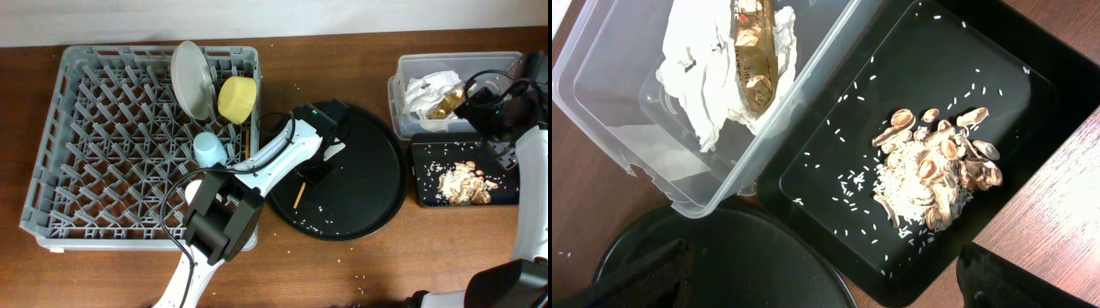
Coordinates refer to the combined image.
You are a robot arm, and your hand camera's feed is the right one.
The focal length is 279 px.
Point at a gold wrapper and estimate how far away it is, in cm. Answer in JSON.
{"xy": [751, 51], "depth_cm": 27.1}
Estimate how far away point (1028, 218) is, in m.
0.265
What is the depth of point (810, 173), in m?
0.302
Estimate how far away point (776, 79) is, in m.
0.280
